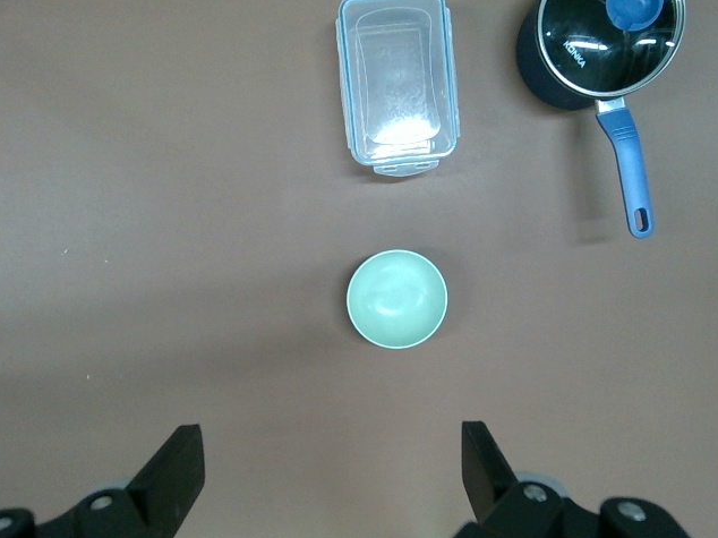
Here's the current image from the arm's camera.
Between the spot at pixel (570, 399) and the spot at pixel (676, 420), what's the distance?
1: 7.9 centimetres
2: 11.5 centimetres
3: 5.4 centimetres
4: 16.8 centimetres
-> 4
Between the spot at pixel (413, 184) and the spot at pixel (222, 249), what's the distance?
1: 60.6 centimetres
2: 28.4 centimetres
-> 2
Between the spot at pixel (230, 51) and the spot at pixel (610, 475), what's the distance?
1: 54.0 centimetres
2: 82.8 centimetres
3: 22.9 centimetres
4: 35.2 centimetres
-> 2
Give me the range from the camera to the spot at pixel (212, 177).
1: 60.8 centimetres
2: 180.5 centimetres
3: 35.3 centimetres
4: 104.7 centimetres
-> 1
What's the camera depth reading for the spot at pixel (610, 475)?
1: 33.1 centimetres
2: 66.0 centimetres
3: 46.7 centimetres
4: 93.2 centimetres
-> 2
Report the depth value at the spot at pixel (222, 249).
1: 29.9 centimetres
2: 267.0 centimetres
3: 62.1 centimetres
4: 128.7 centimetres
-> 3
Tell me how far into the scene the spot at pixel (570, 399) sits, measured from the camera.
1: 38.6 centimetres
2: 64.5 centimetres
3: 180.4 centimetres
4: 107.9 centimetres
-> 2
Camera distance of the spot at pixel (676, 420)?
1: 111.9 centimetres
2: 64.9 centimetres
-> 2
